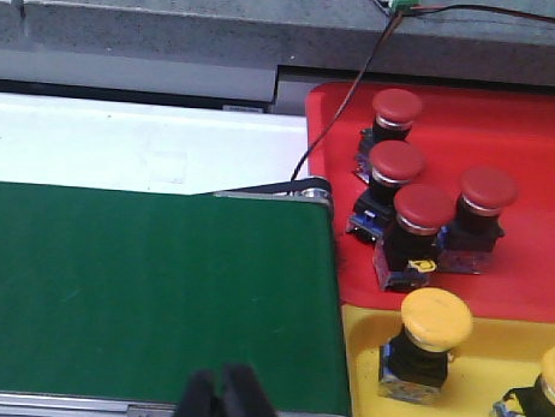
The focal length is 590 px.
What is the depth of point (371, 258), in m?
0.45
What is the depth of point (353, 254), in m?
0.45
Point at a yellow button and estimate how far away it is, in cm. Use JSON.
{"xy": [437, 320], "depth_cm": 32.0}
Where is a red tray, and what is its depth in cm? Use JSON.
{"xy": [544, 278], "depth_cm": 44.5}
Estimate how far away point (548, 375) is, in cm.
30.3
